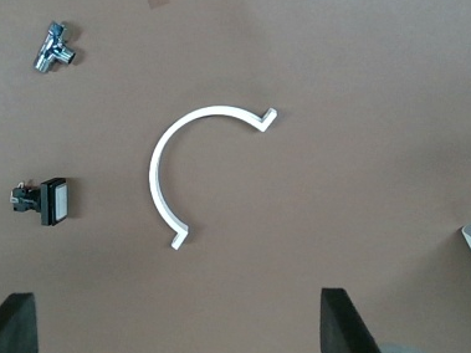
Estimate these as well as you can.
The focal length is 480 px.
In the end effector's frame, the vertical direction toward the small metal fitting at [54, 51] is up.
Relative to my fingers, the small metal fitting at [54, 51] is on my left.
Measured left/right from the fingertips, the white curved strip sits 6.6 centimeters to the right.
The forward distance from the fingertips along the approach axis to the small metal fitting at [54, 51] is 39.4 centimeters.
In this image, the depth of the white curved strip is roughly 54.6 centimeters.
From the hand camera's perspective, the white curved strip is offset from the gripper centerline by 2.1 centimeters up.
